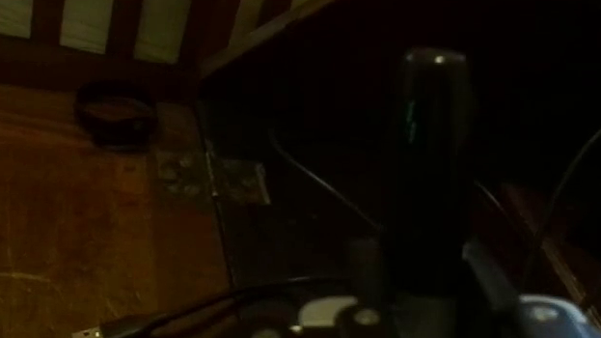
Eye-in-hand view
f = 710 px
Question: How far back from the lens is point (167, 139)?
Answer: 17.4 inches

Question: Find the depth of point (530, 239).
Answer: 18.5 inches

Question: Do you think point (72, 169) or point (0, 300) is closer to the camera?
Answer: Point (0, 300)

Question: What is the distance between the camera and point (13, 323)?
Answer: 12.0 inches

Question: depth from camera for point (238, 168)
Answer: 17.3 inches

